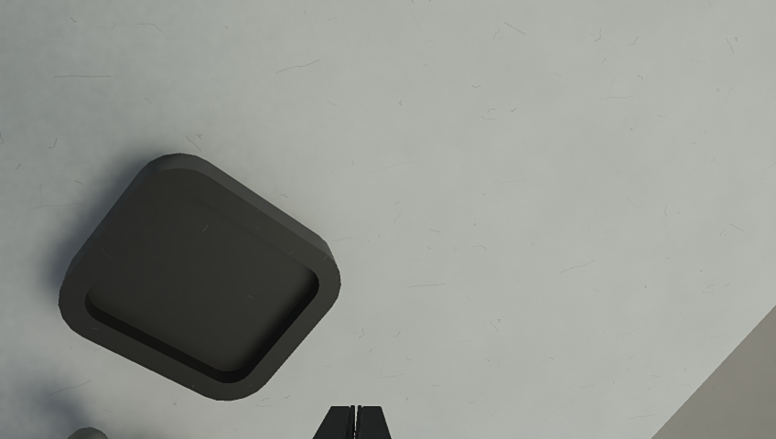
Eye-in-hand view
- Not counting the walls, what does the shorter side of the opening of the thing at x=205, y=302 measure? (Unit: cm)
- About 6 cm
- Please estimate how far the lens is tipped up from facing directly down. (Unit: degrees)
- About 28°
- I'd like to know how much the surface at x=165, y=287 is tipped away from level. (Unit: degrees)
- About 0°
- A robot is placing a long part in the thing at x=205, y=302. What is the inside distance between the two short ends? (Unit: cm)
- About 7 cm
